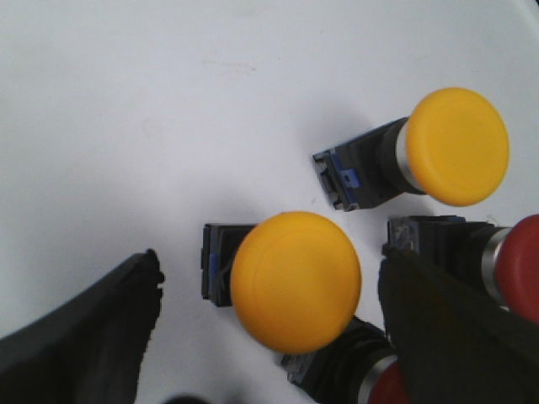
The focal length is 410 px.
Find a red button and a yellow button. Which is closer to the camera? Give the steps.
Red button: pixel (517, 264), depth ≈ 13.6 cm
Yellow button: pixel (296, 279), depth ≈ 11.3 cm
Depths: 11.3 < 13.6
Answer: yellow button
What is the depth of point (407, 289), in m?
0.103
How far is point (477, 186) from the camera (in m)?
0.133
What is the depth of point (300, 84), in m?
0.201
